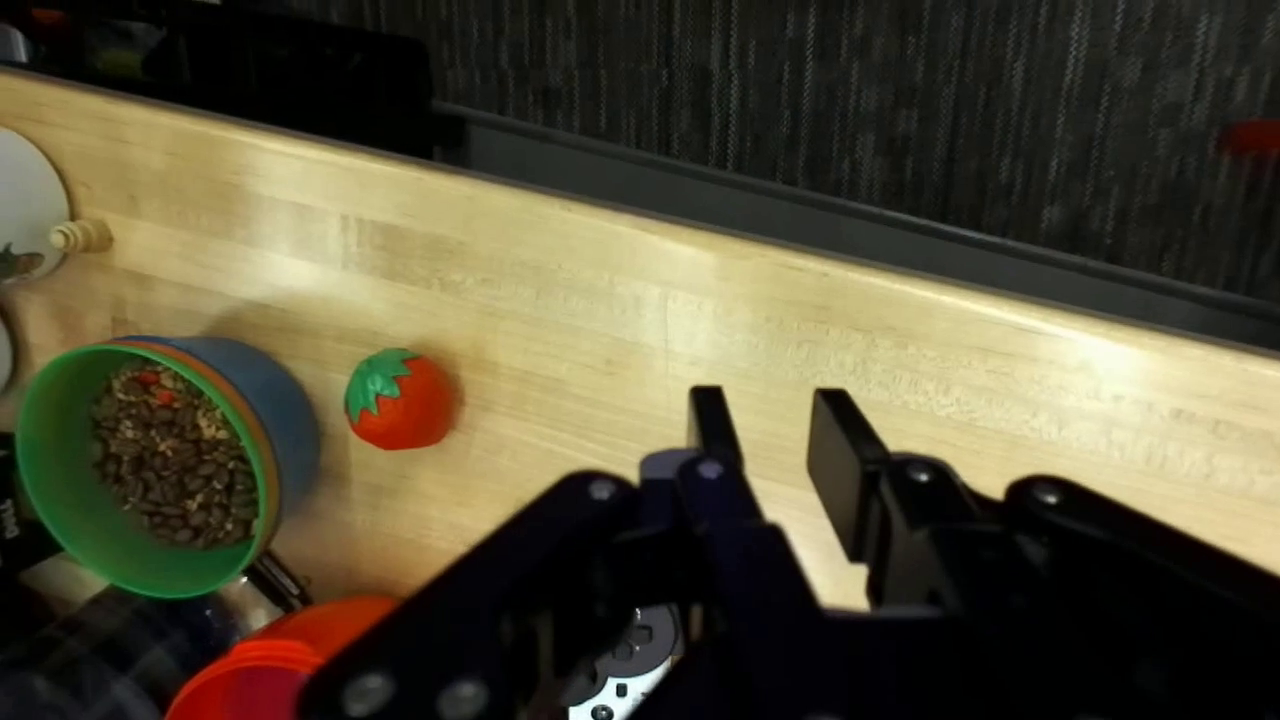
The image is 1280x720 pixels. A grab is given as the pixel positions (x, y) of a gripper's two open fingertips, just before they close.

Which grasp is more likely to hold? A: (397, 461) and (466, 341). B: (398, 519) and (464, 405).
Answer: A

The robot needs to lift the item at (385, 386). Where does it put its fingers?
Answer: [[368, 330], [457, 454]]

